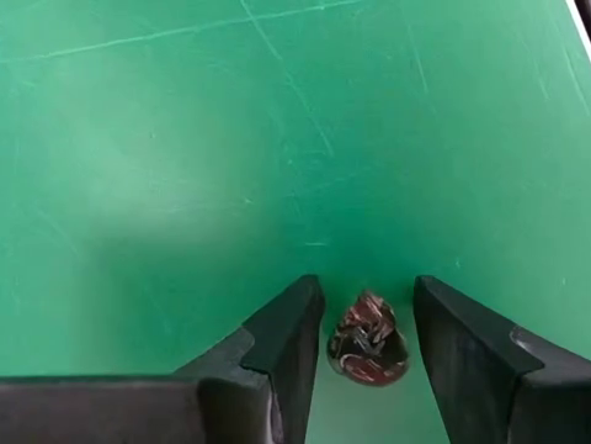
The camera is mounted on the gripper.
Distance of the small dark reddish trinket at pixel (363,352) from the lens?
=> 9.4cm
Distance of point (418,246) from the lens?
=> 10.3cm
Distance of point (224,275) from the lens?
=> 10.8cm
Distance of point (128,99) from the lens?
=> 10.4cm
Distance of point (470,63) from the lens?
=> 9.6cm
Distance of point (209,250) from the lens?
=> 10.7cm
